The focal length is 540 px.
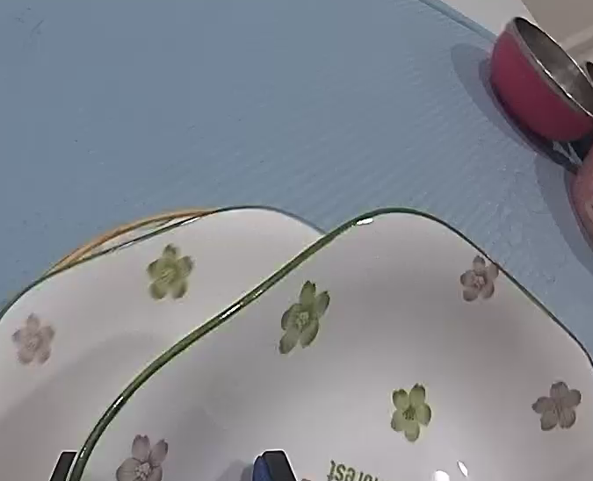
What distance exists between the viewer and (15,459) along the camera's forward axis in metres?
0.111

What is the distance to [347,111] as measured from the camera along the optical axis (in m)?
0.323

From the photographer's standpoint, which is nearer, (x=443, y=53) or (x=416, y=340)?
(x=416, y=340)

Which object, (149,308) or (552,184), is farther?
(552,184)

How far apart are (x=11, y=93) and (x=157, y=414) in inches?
7.30

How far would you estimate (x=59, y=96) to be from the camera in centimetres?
22.8

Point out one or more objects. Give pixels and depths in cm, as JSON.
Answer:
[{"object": "red steel-lined bowl", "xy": [537, 81], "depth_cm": 40.4}, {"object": "blue mat", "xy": [140, 50], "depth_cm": 26.8}, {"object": "white square plate", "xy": [351, 376], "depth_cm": 14.2}]

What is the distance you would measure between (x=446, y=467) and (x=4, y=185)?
0.632 feet

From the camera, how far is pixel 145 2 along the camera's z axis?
0.292 meters

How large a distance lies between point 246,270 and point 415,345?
0.061 m

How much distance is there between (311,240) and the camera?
0.188 meters

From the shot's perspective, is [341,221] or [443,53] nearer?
[341,221]

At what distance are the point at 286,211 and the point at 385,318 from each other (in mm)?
123

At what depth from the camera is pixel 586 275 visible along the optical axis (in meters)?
0.391

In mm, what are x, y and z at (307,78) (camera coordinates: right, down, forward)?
(10, -99, 321)

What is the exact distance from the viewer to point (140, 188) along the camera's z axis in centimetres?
22.3

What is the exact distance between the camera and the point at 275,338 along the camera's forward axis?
0.123 meters

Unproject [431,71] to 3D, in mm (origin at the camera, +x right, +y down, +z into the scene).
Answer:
(113, -136, 412)
